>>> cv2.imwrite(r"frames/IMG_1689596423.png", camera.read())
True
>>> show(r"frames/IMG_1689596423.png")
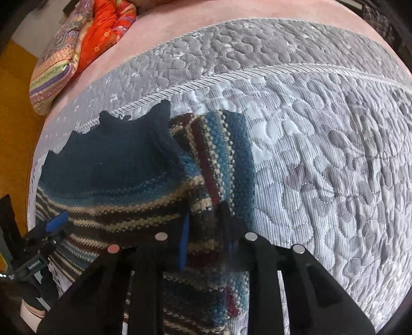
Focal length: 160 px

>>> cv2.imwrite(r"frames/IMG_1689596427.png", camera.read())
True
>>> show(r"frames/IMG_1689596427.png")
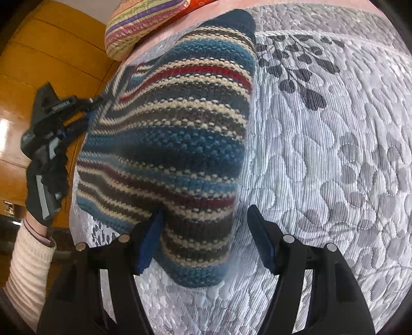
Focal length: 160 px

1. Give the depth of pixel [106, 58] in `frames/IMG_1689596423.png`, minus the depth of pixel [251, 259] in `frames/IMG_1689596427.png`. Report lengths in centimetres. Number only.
21.0
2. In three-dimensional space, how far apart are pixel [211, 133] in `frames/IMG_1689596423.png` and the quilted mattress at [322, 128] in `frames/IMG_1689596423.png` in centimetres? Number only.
10.8
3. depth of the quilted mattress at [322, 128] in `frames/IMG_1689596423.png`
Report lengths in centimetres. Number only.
11.7
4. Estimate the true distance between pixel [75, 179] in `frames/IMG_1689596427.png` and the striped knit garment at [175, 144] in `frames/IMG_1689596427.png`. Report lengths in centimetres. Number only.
71.1
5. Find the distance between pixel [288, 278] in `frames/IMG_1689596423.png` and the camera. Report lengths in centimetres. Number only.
5.4
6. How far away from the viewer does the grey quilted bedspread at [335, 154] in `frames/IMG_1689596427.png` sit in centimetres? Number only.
9.3
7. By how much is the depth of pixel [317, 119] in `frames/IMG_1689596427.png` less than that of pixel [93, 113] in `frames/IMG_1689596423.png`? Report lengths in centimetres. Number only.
13.7
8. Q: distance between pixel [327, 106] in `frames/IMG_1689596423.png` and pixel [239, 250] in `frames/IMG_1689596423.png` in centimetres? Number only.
15.6
